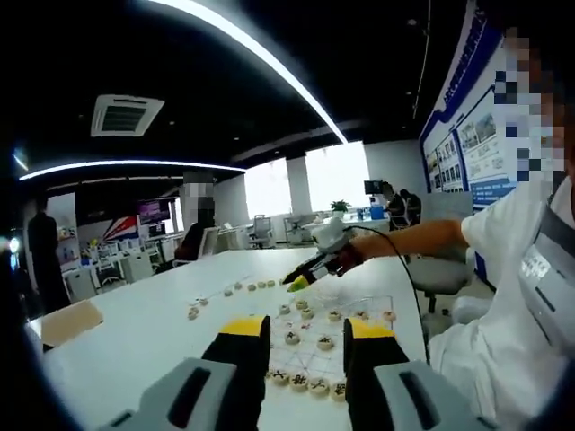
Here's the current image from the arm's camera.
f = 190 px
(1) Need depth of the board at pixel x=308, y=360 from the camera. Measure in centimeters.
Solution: Roughly 25 cm.
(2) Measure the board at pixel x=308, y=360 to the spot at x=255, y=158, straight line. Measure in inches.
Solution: Roughly 233 in.
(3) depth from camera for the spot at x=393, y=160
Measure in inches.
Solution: Roughly 165 in.
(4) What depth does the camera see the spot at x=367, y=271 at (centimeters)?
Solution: Roughly 60 cm.
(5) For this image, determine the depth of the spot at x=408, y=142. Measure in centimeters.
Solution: Roughly 397 cm.
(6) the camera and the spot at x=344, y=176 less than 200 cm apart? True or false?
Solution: False.
